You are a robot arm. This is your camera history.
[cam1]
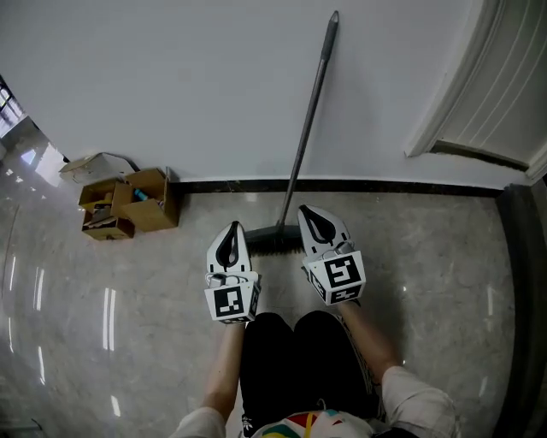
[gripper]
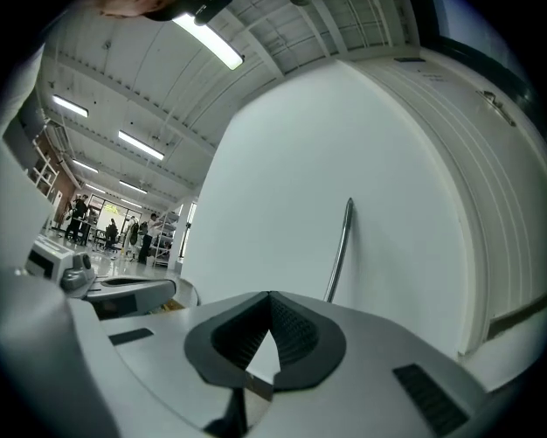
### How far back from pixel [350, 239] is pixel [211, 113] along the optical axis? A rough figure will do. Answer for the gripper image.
1.7 metres

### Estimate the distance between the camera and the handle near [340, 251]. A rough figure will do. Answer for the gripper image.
0.3 metres

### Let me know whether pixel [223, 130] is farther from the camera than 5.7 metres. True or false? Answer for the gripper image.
False

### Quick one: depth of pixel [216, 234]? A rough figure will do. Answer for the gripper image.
0.7 metres

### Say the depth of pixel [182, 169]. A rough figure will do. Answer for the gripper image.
3.5 metres

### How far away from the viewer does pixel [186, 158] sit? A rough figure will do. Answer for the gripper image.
3.1 metres

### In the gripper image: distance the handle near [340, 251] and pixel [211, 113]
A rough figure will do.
3.0 metres

